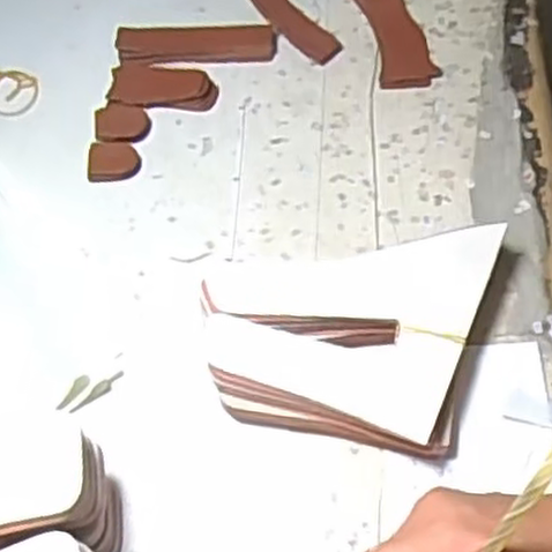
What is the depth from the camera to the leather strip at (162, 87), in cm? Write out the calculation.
Edge pixels: (111, 83), (217, 93)
True size across the line of sight ≈ 8.1 cm
Size in the image = sqrt((217 - 111)^2 + (93 - 83)^2) = 106 px
Focal length ≈ 850 px
Depth = focal length * true size / size in the image = 850 * 8.1 / 106 = 65.0 cm
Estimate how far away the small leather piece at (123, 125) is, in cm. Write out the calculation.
Edge pixels: (94, 121), (151, 121)
True size across the line of sight ≈ 4.3 cm
Size in the image = 151 - 94 = 57 px
Depth = focal length * true size / size in the image = 850 * 4.3 / 57 = 64.1 cm
